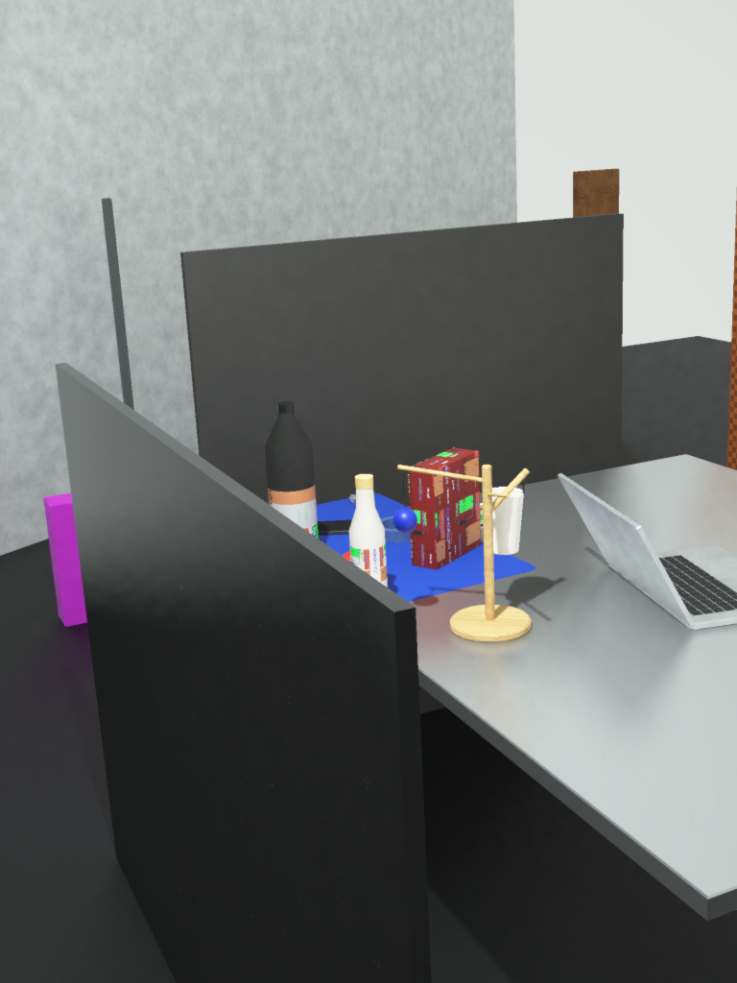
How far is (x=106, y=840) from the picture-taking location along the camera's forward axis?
2611 mm

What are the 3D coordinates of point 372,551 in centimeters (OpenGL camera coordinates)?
(0.7, -10.0, -202.2)

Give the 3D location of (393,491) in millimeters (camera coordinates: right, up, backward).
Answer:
(61, 1, -2915)

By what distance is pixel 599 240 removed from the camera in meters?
2.99

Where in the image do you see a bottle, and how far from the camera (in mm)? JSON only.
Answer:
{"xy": [291, 469], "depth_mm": 2212}

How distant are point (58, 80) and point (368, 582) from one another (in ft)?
12.67

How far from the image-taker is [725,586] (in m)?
2.06

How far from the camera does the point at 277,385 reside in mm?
2724

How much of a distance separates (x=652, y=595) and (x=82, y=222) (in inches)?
126.57

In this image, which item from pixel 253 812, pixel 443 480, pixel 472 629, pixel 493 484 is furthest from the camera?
pixel 493 484

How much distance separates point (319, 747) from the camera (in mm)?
1233

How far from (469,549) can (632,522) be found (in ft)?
1.67

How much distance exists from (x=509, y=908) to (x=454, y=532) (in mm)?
727

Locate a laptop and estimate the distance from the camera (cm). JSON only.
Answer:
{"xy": [642, 568], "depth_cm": 197.7}

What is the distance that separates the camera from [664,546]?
7.538 ft

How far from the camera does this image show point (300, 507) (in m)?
2.24

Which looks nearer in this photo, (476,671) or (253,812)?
(253,812)

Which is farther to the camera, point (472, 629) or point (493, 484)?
point (493, 484)

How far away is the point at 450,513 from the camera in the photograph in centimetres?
224.8
